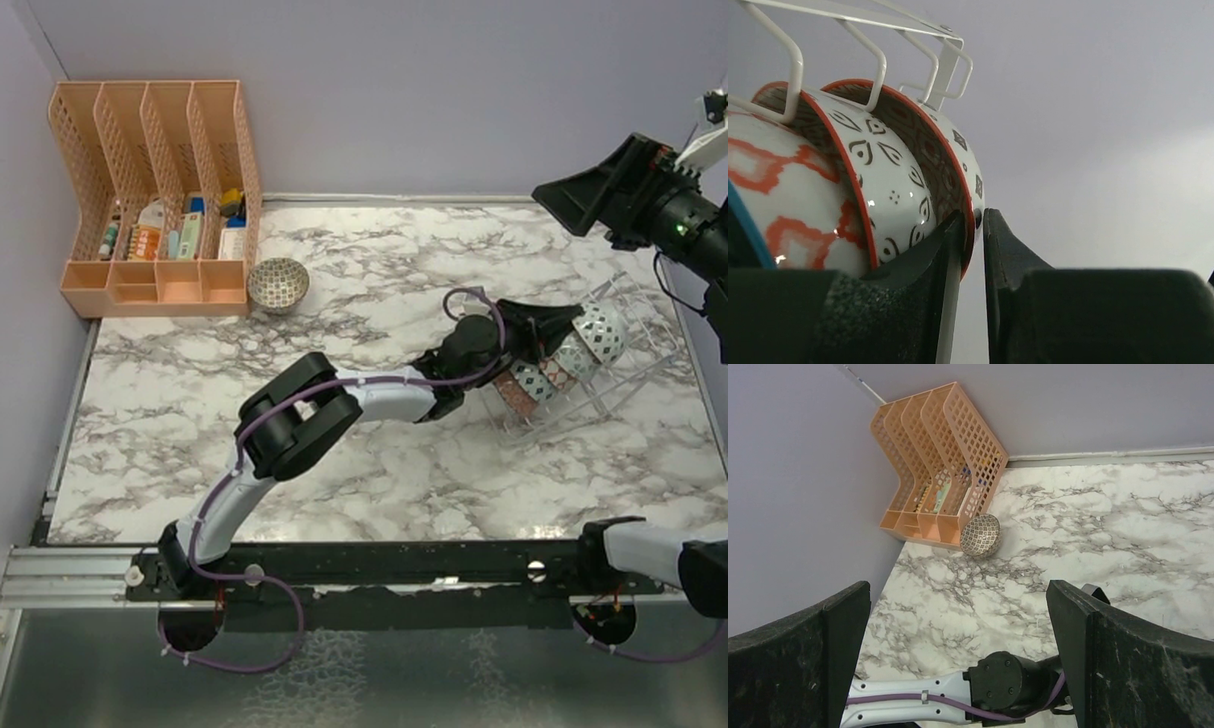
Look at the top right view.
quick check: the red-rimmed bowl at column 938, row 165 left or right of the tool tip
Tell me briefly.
My answer: left.
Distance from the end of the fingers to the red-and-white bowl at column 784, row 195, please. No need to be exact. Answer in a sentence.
I'd put it at 9 centimetres.
